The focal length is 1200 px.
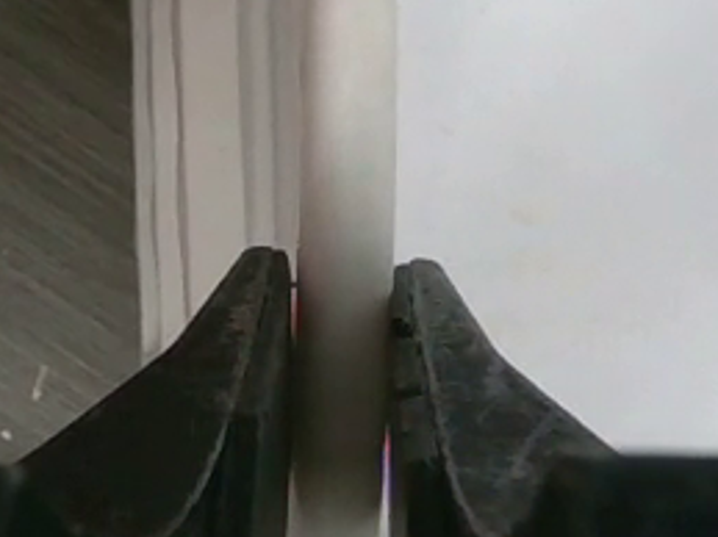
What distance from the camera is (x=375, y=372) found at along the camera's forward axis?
0.13 m

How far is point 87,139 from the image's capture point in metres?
0.37

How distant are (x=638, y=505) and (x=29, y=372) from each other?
34.8 cm

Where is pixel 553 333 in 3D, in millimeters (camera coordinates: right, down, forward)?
(30, 10, 185)

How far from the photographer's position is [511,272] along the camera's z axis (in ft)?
0.60

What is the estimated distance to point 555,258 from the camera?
185mm

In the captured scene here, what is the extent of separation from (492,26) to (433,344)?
0.274ft

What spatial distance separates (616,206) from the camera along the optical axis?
18.7 centimetres

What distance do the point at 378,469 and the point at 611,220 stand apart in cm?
7.3

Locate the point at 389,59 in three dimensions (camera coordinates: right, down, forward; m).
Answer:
(0.003, -0.022, 0.121)

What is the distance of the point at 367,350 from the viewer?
126 millimetres

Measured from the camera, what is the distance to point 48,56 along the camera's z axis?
1.208 ft

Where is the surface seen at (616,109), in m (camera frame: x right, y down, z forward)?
(0.041, -0.025, 0.188)

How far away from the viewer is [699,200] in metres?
0.19

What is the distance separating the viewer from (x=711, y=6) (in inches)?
7.59
